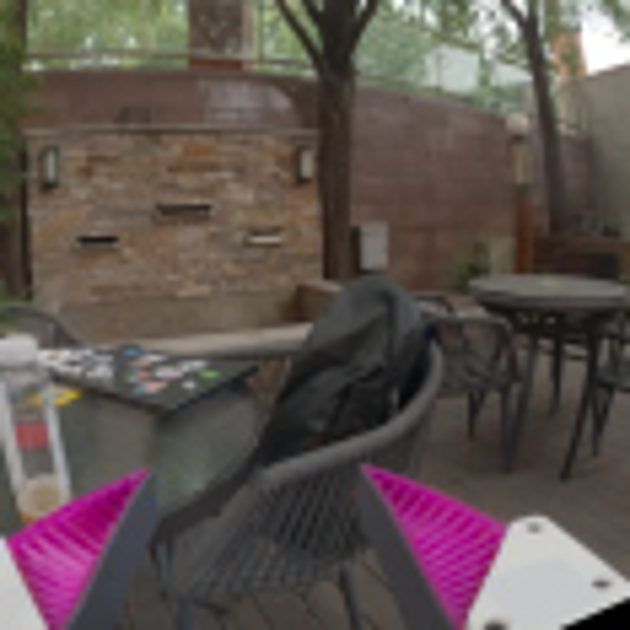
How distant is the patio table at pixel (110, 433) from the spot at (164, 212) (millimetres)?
3001 millimetres

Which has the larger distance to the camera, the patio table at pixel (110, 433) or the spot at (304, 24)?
The spot at (304, 24)

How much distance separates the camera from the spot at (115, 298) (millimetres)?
3261 millimetres

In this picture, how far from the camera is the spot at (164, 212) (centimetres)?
333.6 centimetres

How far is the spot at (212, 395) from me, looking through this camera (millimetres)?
776 millimetres

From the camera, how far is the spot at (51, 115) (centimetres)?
280.0 centimetres

